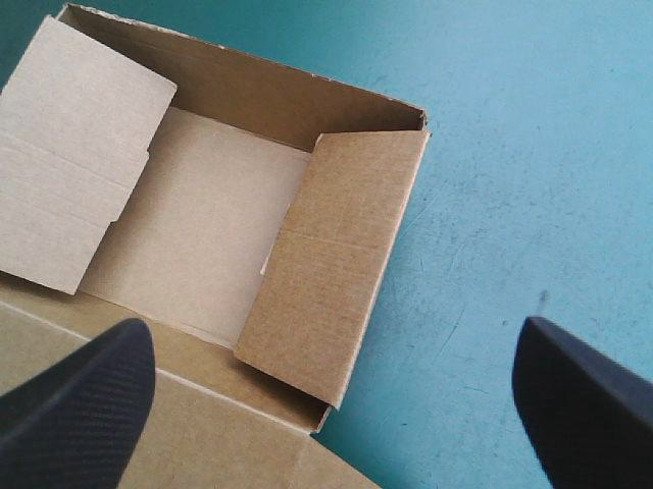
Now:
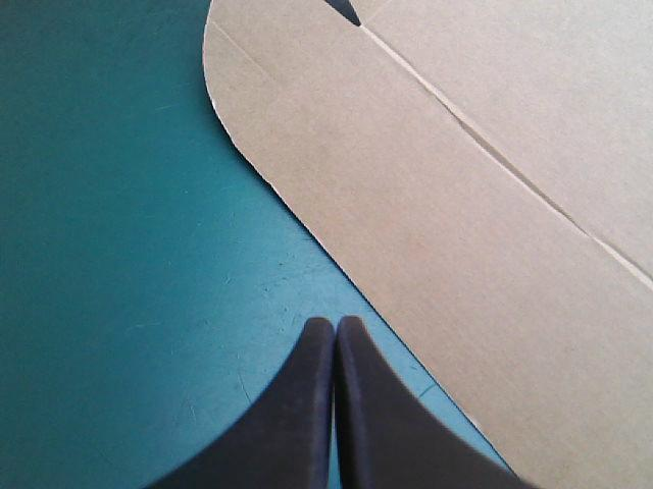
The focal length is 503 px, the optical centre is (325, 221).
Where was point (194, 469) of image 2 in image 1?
on the gripper
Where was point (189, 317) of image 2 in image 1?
out of view
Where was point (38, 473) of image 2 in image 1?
out of view
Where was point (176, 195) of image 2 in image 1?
out of view
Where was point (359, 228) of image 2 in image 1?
out of view
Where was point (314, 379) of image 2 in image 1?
on the gripper
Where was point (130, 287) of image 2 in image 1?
out of view
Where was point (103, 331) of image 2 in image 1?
out of view
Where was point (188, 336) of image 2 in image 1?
out of view
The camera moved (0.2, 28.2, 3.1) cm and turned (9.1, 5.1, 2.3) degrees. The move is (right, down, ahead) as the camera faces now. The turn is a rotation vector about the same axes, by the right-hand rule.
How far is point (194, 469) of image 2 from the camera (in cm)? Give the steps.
In image 1: it moves with the camera, so can't triangulate
Depth ≈ 6.3 cm
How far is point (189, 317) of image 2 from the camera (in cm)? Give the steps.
In image 1: out of view, so can't triangulate
Depth ≈ 25.2 cm
